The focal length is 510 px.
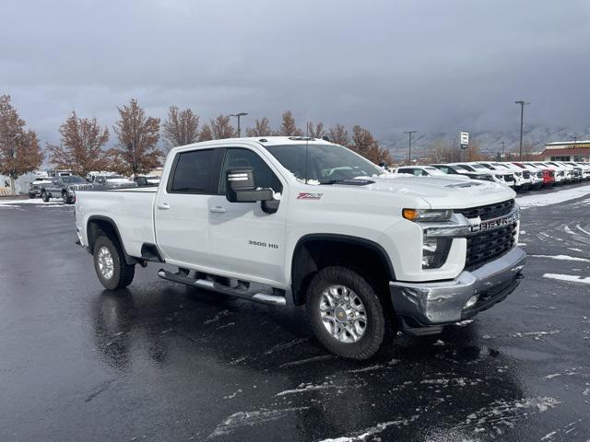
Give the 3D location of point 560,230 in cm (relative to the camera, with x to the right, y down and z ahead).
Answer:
(654, 24, 1257)

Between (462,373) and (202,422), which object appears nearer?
(202,422)

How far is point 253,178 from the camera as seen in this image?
4.58m

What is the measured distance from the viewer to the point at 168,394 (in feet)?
13.3

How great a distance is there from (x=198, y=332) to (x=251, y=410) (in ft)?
6.25

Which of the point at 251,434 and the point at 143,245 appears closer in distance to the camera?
the point at 251,434

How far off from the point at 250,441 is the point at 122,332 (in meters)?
2.81

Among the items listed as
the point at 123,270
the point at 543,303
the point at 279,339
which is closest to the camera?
the point at 279,339

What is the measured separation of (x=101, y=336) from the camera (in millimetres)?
5520

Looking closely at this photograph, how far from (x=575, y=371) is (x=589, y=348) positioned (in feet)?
2.05

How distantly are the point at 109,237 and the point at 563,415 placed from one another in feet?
19.9

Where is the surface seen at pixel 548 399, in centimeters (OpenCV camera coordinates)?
(188, 132, 378)

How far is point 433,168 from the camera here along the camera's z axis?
25.5 metres

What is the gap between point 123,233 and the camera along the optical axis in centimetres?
689

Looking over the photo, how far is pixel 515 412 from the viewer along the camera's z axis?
11.8ft

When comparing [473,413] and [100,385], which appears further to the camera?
[100,385]

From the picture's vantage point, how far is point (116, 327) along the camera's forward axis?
5.82 m

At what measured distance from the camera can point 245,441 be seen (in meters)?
3.34

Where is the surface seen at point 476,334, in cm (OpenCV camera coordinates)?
(183, 115, 516)

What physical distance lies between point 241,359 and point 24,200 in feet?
128

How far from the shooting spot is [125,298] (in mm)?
7082

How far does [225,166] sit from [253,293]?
1.44m

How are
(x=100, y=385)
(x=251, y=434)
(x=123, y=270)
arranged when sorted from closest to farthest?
1. (x=251, y=434)
2. (x=100, y=385)
3. (x=123, y=270)
